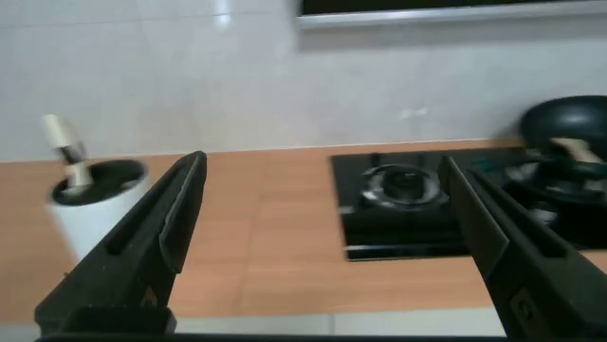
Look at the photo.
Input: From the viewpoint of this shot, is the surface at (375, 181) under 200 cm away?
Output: Yes.
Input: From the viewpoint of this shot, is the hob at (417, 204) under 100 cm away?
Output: Yes.
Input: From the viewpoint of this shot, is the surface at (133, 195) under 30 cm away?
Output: No.
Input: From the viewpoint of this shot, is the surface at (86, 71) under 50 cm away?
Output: No.
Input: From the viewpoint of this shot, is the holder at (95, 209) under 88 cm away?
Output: Yes.
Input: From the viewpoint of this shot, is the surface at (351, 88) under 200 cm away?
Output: Yes.
